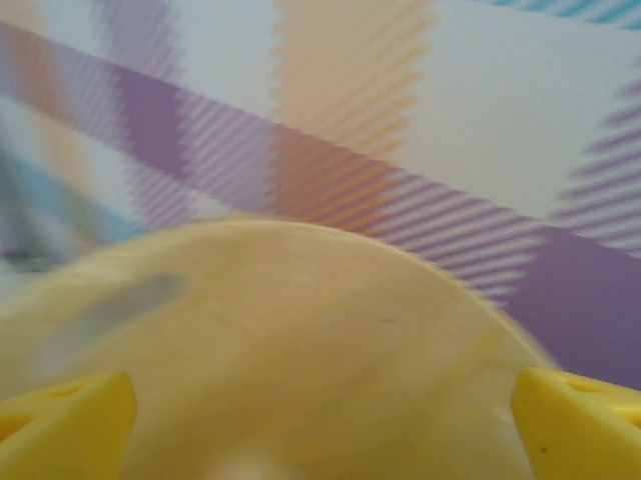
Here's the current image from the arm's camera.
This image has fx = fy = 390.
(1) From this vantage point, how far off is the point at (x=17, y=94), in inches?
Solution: 17.0 in.
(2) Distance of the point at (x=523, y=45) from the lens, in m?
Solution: 0.167 m.
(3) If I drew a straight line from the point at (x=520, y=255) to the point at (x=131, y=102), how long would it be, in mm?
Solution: 318 mm.
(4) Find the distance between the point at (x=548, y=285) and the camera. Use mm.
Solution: 212 mm.
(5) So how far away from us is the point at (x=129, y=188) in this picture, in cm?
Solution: 40.1 cm.
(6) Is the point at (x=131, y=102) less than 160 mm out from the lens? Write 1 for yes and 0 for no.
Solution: 0
